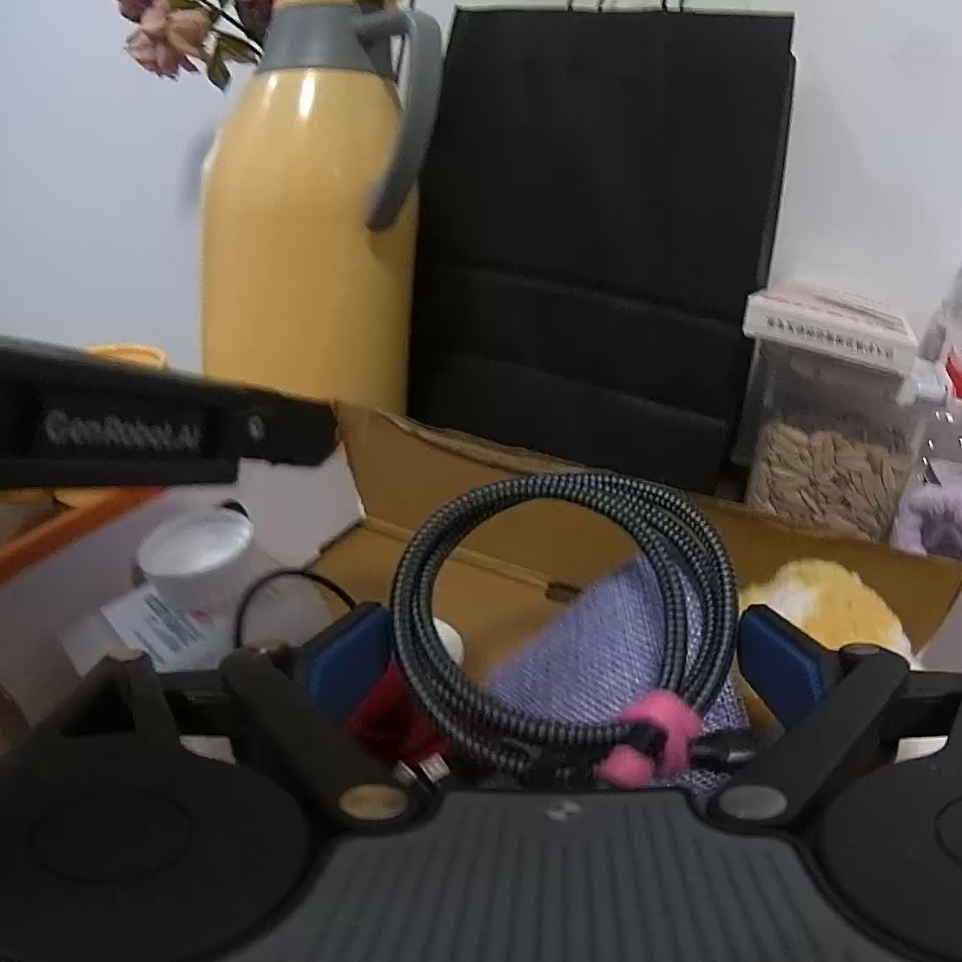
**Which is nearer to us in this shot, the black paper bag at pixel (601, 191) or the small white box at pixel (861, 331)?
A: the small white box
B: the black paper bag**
A

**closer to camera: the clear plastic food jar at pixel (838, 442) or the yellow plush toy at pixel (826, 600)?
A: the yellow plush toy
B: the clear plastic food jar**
A

